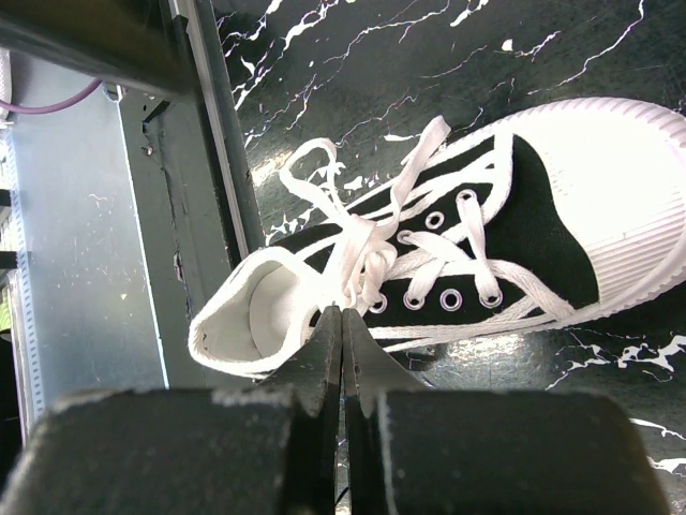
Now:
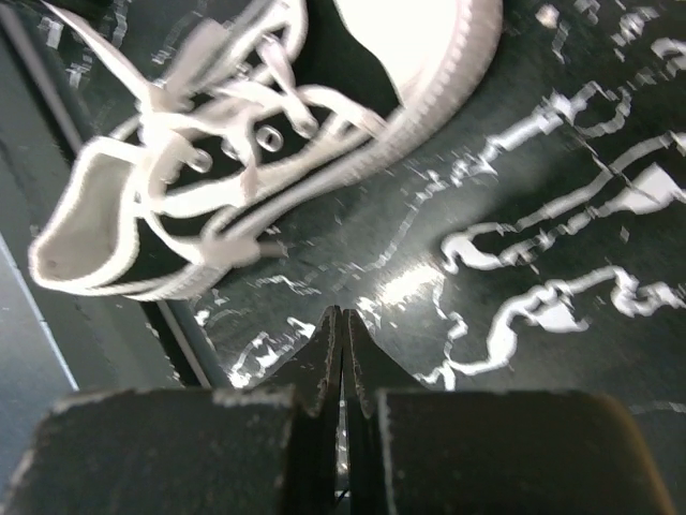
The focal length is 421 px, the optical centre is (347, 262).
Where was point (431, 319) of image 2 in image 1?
hidden
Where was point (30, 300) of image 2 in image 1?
[154, 317]
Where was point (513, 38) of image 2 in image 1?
out of view
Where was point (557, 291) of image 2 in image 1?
out of view
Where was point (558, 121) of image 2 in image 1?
out of view
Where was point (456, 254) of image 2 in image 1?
hidden
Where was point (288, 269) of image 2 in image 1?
hidden
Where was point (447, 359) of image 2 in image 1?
out of view
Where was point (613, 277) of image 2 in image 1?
out of view
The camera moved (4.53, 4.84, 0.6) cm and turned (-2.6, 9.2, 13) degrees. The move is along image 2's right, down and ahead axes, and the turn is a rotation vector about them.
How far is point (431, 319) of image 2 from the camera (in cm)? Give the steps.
In image 1: hidden, so can't triangulate
Estimated depth ≈ 21.1 cm
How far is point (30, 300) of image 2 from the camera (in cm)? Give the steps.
In image 1: (154, 317)
Lens distortion: small
With the camera's turn undone = (154, 317) rotated by (2.6, -9.2, -13) degrees = (85, 355)
Shift in x = 85 - 30 = 55 px
Pixels from centre = 85 - 347 = -262 px
Depth = (focal length × move right - pixels from centre × move ahead) / shift = (421 × 4.53 - (-262) × 0.6) / 55 = (1907.13 - (-157.2)) / 55 = 2064.33 / 55 = 37.5 cm
